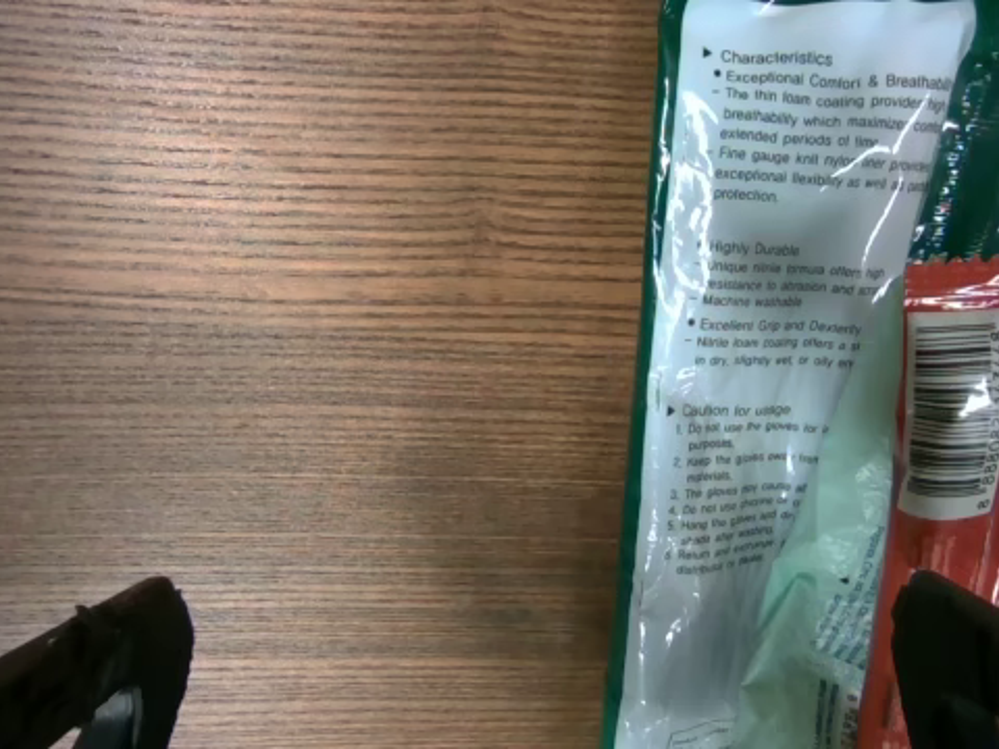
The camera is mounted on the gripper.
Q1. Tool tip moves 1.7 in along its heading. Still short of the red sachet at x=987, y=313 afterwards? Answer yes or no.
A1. no

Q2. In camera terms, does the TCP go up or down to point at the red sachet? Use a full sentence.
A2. To aim directly at the red sachet, the end effector must shift, in its own camera frame, up.

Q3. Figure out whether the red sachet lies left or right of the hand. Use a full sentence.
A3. Relative to the end effector, the red sachet falls on the right.

